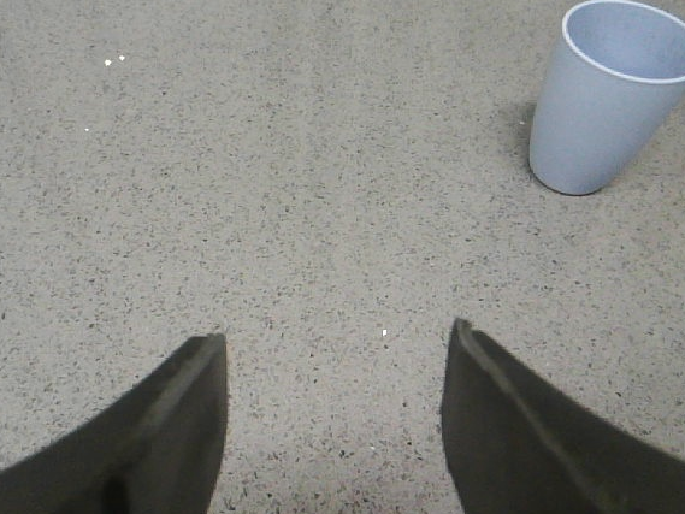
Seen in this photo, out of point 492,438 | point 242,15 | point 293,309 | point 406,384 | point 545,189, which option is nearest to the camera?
point 492,438

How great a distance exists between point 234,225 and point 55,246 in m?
0.105

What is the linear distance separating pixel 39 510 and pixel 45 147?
0.391 metres

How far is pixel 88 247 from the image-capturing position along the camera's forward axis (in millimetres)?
354

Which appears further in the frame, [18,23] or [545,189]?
[18,23]

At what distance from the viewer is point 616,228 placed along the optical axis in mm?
385

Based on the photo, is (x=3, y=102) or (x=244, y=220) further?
(x=3, y=102)

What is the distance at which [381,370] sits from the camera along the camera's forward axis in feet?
1.046

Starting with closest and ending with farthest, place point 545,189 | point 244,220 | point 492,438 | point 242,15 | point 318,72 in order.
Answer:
point 492,438
point 244,220
point 545,189
point 318,72
point 242,15

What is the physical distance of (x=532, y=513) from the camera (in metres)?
0.082

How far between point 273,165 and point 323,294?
108 millimetres

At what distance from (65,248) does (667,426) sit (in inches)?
13.64

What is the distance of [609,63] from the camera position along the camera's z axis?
37.8cm

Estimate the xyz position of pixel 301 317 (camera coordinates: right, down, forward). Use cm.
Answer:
(-2.3, 3.4, 33.5)

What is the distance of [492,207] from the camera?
1.277ft

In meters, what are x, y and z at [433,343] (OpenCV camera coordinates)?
(0.051, 0.048, 0.330)

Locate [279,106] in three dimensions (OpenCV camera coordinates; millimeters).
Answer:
(-47, -112, 437)

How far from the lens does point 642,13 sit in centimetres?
34.7

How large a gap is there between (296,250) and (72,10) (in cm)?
31.5

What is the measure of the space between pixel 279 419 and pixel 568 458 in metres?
0.242

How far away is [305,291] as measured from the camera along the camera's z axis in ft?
1.131

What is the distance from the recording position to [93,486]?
67 mm

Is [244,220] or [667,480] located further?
[244,220]
